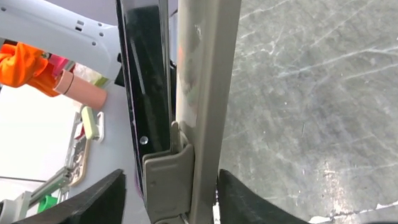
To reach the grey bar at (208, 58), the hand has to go right.
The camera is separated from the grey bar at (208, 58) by 8 cm.
